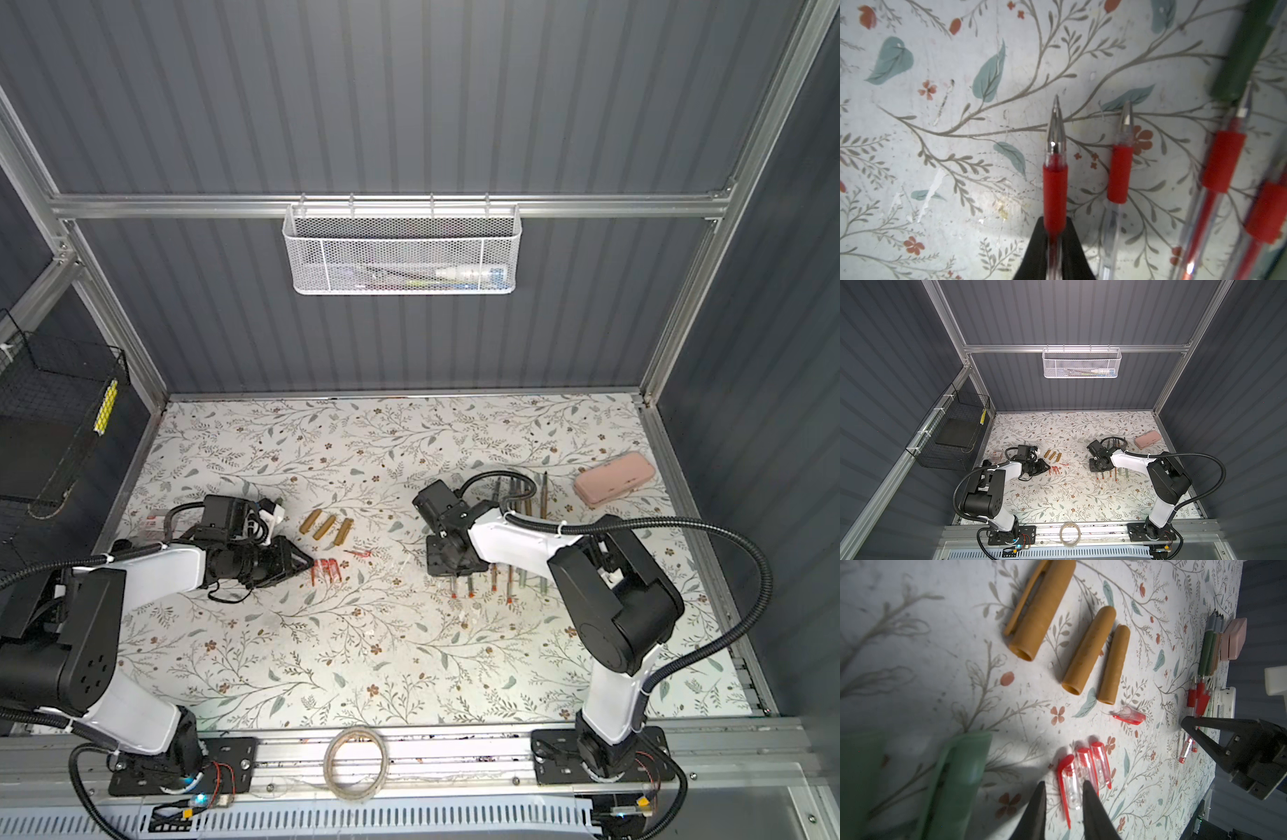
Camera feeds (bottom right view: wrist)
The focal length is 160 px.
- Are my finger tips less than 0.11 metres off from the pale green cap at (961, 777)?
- Yep
